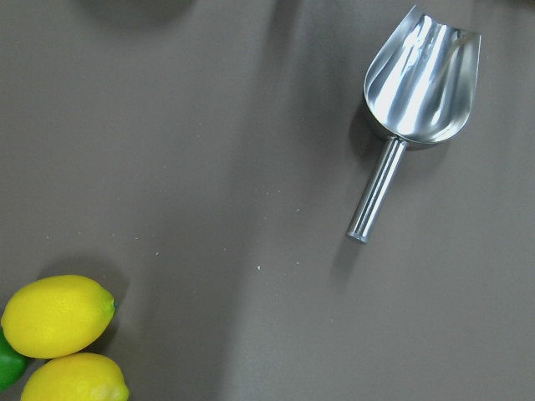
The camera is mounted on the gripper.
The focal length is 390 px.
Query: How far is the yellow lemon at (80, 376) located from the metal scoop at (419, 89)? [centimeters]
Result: 38.0
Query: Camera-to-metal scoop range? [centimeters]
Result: 35.6
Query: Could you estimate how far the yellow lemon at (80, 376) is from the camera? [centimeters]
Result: 30.7
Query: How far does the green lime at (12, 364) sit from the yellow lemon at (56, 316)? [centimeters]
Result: 6.7
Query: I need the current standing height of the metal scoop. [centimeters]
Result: 5.4
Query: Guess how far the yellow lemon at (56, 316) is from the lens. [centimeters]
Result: 30.7
